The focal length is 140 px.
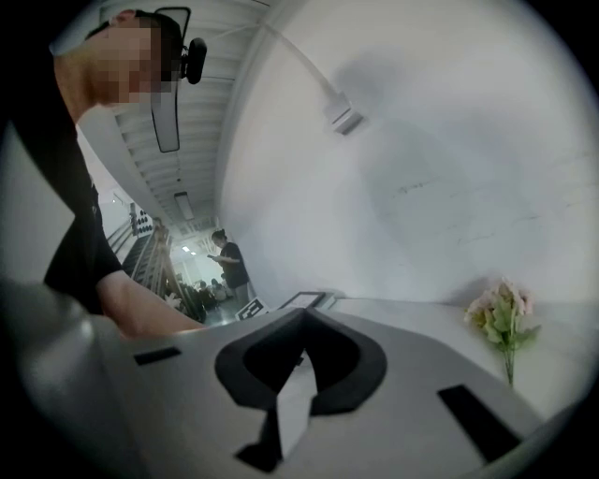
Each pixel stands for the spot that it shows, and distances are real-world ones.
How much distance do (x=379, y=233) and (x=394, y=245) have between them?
0.06 m

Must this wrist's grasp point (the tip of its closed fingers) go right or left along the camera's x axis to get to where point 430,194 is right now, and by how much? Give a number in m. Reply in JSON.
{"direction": "right", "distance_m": 0.296}

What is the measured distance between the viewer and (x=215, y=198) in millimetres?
2633

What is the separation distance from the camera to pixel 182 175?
1.76 meters

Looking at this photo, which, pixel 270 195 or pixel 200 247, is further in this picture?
pixel 200 247

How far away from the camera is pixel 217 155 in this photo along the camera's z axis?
5.581 ft

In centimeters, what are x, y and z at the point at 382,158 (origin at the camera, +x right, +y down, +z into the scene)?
(20.3, -20.2, 30.9)

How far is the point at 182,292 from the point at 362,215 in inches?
129.99

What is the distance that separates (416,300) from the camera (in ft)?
1.07

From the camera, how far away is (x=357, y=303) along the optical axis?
0.47 meters

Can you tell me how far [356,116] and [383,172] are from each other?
0.17 meters

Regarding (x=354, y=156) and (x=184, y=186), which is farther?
(x=184, y=186)

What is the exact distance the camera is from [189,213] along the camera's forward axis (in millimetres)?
2451

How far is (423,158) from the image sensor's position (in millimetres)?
235

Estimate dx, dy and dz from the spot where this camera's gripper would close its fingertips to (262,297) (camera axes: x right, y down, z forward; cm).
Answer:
(-54.2, 75.3, 165.2)

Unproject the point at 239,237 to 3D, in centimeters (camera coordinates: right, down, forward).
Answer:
(-85.7, 0.4, 177.5)

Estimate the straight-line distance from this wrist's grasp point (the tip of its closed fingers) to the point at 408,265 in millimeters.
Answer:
370

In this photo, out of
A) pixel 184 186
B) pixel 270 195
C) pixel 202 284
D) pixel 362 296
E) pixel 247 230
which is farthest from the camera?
pixel 202 284

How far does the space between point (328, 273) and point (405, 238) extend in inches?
14.03

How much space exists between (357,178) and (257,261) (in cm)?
127.7

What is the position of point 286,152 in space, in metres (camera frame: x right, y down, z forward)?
(-0.076, -0.387, 0.584)

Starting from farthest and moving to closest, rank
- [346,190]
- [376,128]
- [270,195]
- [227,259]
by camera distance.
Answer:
[227,259] → [270,195] → [346,190] → [376,128]

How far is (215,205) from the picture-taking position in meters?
2.86

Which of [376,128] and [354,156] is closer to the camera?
[376,128]

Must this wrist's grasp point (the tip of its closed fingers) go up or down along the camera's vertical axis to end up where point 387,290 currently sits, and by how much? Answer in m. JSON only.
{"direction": "down", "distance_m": 0.120}

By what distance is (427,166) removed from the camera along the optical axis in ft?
0.77

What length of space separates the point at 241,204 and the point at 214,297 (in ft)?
13.77
